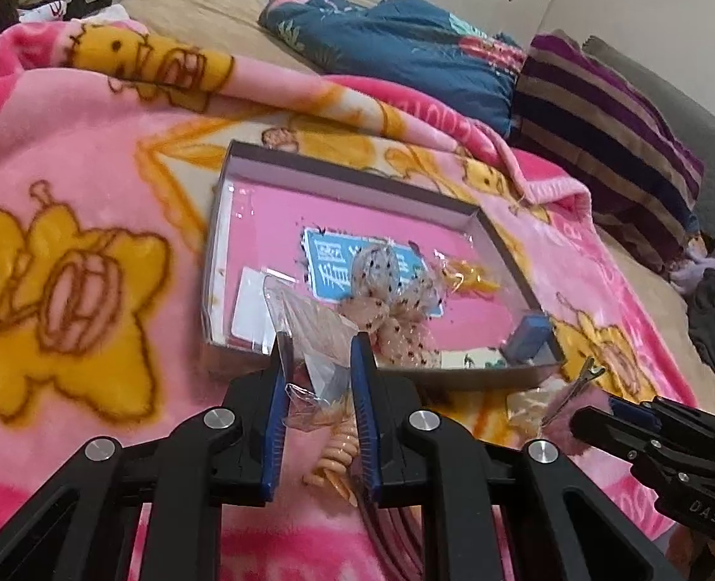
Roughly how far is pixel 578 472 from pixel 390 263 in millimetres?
245

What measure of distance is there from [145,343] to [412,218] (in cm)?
32.4

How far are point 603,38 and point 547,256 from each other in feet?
8.48

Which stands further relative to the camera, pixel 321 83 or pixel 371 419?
pixel 321 83

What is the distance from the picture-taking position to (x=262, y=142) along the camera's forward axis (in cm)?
42.3

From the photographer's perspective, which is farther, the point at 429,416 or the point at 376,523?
the point at 376,523

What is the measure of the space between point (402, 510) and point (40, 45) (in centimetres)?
55.0

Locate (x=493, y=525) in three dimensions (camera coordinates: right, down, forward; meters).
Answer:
(0.024, 0.041, 0.056)

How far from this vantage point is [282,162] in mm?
363

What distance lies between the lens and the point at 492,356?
339 mm

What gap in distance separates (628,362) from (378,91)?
1.812ft

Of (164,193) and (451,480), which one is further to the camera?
(164,193)

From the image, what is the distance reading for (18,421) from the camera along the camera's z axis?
142 millimetres

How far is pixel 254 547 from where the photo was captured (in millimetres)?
165

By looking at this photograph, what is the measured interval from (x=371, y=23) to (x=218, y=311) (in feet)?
2.34

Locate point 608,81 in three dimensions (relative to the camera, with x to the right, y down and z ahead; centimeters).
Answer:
(56.0, -42.7, 62.4)

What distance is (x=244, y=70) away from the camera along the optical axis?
407 mm

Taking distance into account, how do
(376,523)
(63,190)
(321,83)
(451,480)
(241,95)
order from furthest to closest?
(321,83)
(241,95)
(63,190)
(376,523)
(451,480)

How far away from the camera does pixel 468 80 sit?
0.67m

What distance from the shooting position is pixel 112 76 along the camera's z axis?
32.8cm

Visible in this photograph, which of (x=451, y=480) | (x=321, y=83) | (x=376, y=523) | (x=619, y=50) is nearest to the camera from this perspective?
(x=451, y=480)

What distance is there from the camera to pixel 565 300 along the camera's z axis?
469 mm

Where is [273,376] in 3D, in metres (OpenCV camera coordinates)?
(-0.021, 0.022, 0.097)
